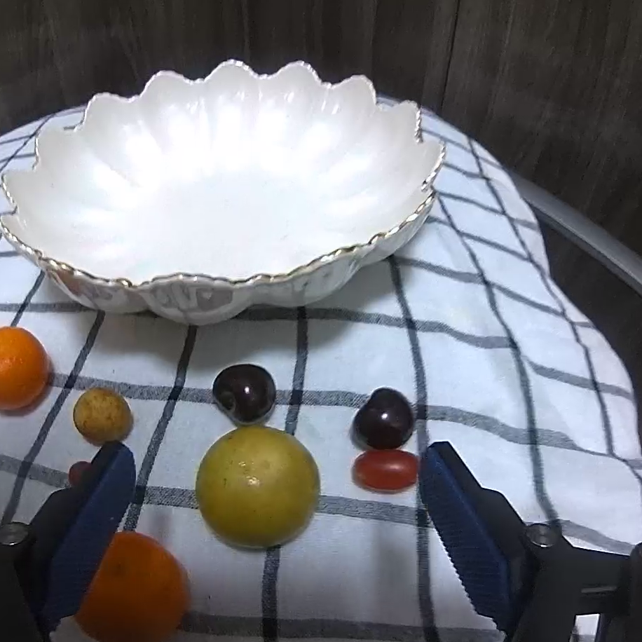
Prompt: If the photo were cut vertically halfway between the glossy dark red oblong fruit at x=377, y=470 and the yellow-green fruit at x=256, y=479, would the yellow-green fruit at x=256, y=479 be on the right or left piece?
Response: left

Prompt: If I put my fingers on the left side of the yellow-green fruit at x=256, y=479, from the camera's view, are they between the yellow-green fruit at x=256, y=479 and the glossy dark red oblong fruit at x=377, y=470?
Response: no

